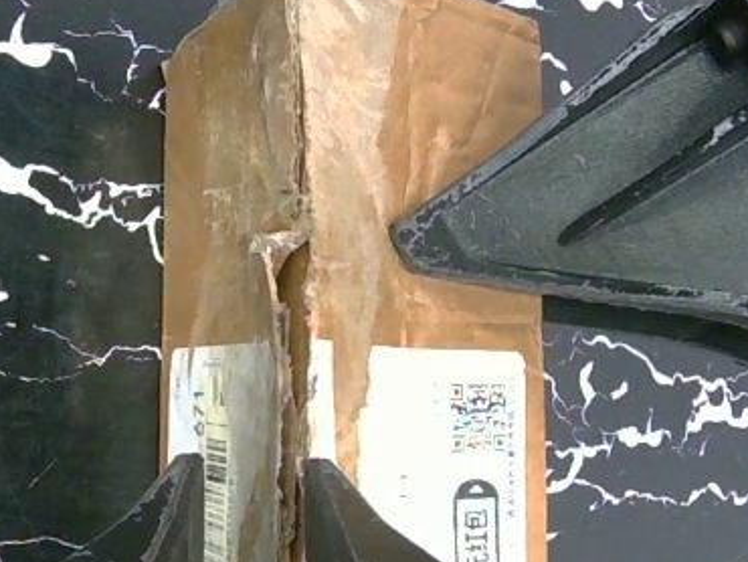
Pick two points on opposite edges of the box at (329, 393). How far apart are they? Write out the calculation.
True size: about 9.6 cm
Endpoints: (164, 396), (542, 391)
Size in pixels = sqrt((542 - 164)^2 + (396 - 391)^2) = 378 px
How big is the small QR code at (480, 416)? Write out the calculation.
True size: about 1.5 cm
Endpoints: (480, 385), (480, 449)
Size in pixels = 449 - 385 = 64 px
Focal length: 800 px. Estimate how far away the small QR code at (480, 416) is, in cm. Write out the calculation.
Distance = focal length * true size / size in pixels = 800 * 1.5 / 64 = 18.8 cm
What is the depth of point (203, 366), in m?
0.193
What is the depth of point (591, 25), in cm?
31.3
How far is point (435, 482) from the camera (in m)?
0.177
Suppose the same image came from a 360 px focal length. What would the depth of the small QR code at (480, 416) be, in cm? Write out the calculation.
Distance = focal length * true size / size in pixels = 360 * 1.5 / 64 = 8.4 cm
